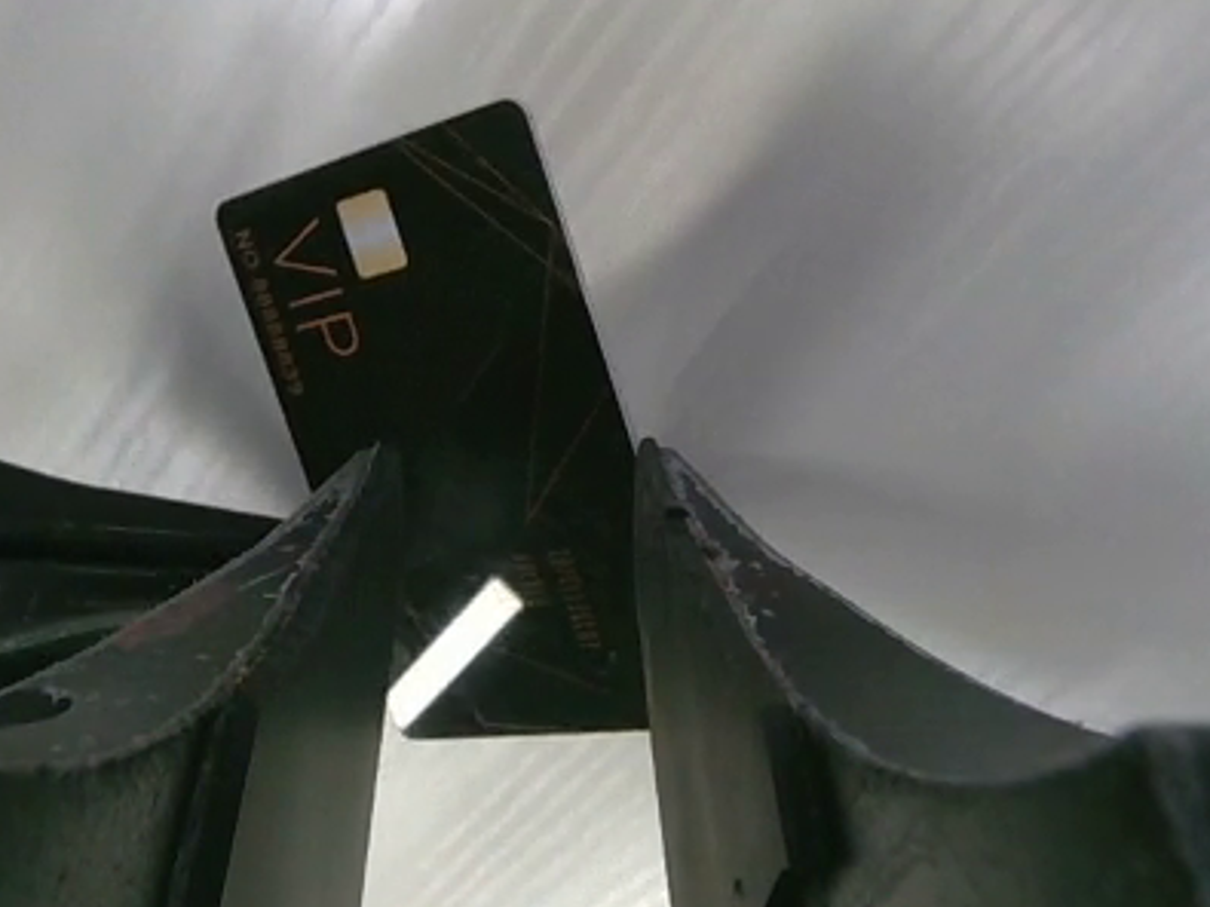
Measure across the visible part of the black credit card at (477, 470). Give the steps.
Actual span ≈ 8.4 cm
Edge pixels: (365, 153), (569, 730)
Span in the image = √((569 - 365)² + (730 - 153)²) = 612 px
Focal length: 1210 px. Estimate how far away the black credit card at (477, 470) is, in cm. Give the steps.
Distance = focal length × actual span / span in the image = 1210 × 8.4 / 612 = 16.6 cm
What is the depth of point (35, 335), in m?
0.196
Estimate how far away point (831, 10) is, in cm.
12.5
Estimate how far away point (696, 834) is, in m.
0.095
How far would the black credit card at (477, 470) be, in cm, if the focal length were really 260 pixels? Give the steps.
Distance = focal length × actual span / span in the image = 260 × 8.4 / 612 = 3.6 cm
